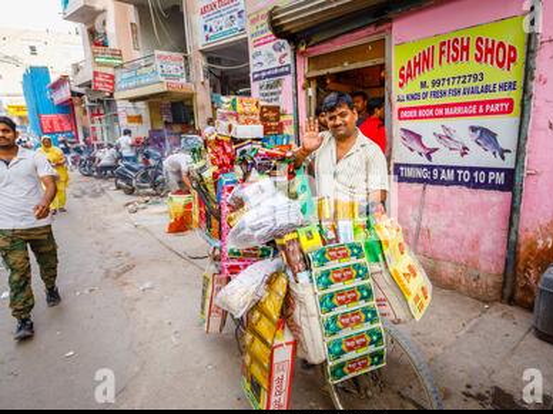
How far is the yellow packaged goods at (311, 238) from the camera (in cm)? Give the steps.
Endpoints: (306, 225), (313, 251)
Actual span ≈ 13.2 cm
Span in pixels = √((313 − 306)² + (251 − 225)²) = 27 px
Focal length ≈ 350 px
Distance = focal length × actual span / span in pixels = 350 × 13.2 / 27 = 171.1 cm
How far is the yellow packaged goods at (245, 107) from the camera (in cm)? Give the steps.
Endpoints: (234, 106), (259, 106)
Actual span ≈ 18.9 cm
Span in pixels = 259 − 234 = 25 px
Distance = focal length × actual span / span in pixels = 350 × 18.9 / 25 = 264.6 cm
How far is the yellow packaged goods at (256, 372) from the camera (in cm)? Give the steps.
Endpoints: (244, 356), (266, 389)
Actual span ≈ 22.7 cm
Span in pixels = √((266 − 244)² + (389 − 356)²) = 40 px
Distance = focal length × actual span / span in pixels = 350 × 22.7 / 40 = 198.6 cm
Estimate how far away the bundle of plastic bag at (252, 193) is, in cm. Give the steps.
Endpoints: (227, 203), (276, 187)
Actual span ≈ 27.1 cm
Span in pixels = √((276 − 227)² + (203 − 187)²) = 52 px
Distance = focal length × actual span / span in pixels = 350 × 27.1 / 52 = 182.4 cm
